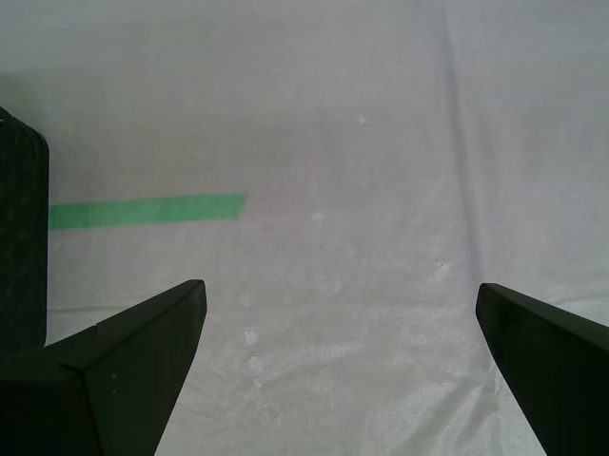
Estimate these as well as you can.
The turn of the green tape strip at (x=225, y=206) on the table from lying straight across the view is 3°.
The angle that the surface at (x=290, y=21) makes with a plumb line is 90°.
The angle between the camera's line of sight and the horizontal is 81°.
